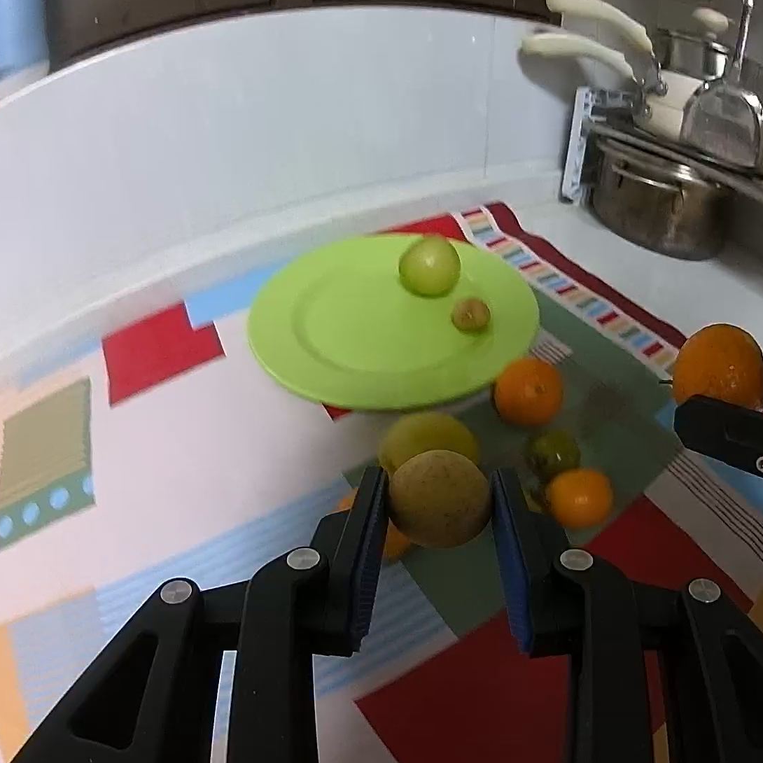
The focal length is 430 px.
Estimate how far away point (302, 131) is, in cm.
32.8
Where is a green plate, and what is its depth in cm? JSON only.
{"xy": [337, 328], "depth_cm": 31.9}
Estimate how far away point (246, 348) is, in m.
0.308
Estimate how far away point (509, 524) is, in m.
0.095
